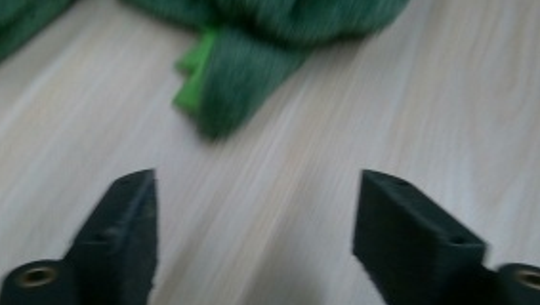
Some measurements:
The photo places the spot at (x=506, y=103) at a depth of 6.7 inches.
The depth of the spot at (x=229, y=294) is 4.6 inches.
Comparing the spot at (x=336, y=241) with the spot at (x=340, y=100), the nearer to the camera is the spot at (x=336, y=241).
The z-distance from the camera to the spot at (x=42, y=140) is 5.2 inches.
